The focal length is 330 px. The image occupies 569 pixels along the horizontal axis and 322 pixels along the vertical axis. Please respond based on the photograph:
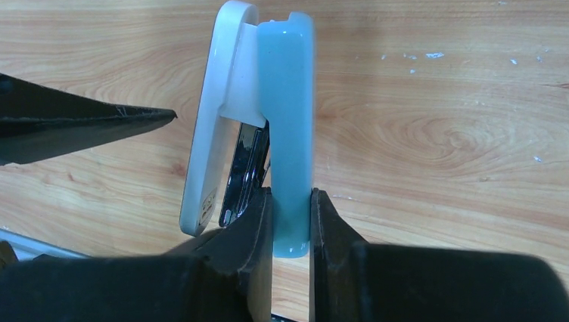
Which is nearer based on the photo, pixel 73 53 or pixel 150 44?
pixel 150 44

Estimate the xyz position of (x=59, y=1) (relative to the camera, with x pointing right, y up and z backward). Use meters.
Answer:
(-0.177, 0.126, -0.256)

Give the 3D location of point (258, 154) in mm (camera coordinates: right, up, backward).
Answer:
(-11, 3, -137)

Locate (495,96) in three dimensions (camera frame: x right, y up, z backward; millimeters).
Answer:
(113, 35, -170)

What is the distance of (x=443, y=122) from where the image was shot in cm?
18.3

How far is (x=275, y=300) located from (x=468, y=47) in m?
0.23

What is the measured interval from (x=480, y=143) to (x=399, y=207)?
6.1 centimetres

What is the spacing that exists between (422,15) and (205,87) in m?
0.12

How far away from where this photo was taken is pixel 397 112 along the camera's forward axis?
190mm

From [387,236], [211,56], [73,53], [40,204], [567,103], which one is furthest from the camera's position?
[40,204]

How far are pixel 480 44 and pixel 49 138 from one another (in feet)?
0.65

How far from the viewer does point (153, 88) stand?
24.8cm

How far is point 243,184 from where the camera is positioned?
0.466 feet

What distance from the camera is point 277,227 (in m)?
0.14

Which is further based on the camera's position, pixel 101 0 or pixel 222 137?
pixel 101 0

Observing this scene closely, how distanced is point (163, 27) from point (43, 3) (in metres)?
0.12

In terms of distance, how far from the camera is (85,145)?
0.14m

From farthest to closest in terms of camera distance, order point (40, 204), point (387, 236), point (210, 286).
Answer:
point (40, 204) > point (387, 236) > point (210, 286)

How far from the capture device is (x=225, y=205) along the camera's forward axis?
147 mm

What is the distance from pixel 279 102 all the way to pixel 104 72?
204 mm

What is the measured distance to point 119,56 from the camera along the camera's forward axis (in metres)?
0.25

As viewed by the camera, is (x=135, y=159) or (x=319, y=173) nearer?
(x=319, y=173)

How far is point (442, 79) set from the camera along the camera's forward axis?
17.7cm
